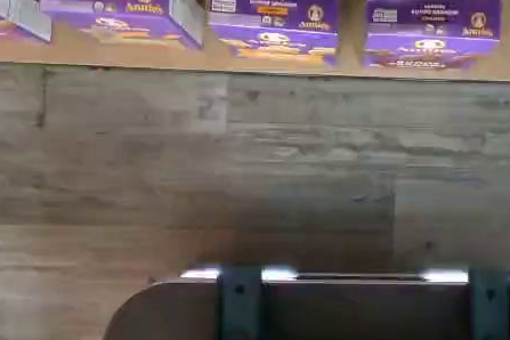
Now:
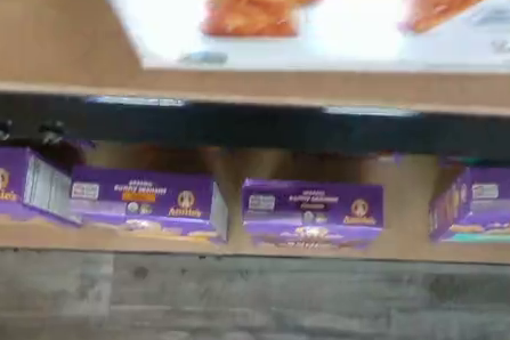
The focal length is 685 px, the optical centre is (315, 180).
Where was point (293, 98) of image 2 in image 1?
out of view
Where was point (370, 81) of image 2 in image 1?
out of view
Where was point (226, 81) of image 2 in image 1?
out of view
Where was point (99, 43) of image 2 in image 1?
out of view
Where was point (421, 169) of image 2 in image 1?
out of view
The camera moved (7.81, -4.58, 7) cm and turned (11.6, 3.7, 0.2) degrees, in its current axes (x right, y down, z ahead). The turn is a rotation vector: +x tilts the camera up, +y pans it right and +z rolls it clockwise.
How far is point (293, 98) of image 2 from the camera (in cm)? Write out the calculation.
Same point in image 1: out of view, so can't triangulate
Depth by eye ≈ 22.5 cm
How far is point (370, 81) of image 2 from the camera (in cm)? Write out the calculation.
Same point in image 1: out of view, so can't triangulate
Depth by eye ≈ 22.3 cm
